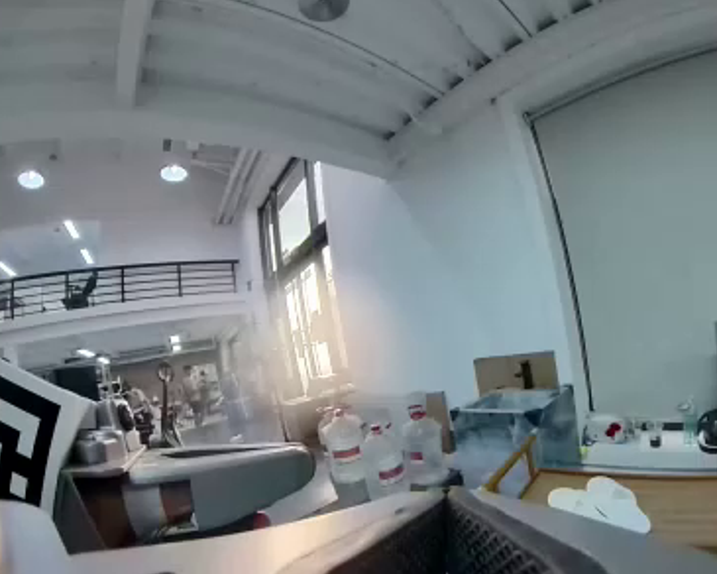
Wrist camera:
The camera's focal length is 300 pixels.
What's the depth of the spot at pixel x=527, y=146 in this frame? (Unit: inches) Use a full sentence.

The estimated depth of the spot at pixel x=527, y=146 from the camera is 65.8in.

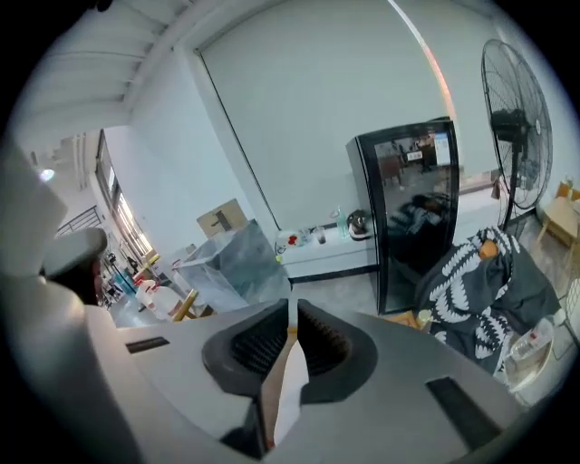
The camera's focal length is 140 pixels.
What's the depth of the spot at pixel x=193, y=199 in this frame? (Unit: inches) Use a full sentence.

The estimated depth of the spot at pixel x=193, y=199 from the camera is 45.2in.

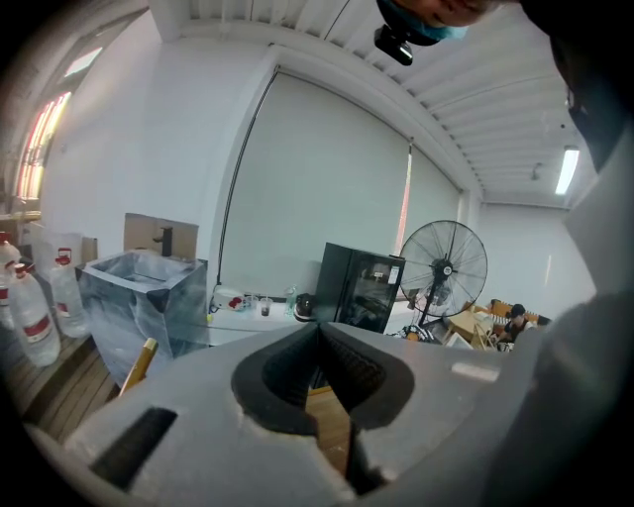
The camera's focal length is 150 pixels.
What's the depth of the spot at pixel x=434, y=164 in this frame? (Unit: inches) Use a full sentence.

The estimated depth of the spot at pixel x=434, y=164 from the camera is 71.5in.

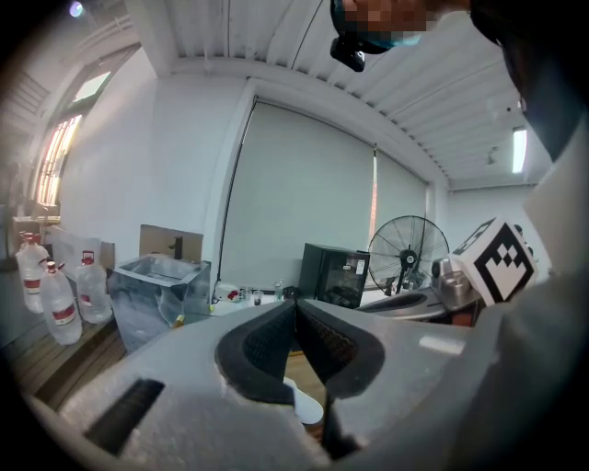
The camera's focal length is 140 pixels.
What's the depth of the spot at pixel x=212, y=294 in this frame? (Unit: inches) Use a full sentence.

The estimated depth of the spot at pixel x=212, y=294 from the camera is 41.8in.

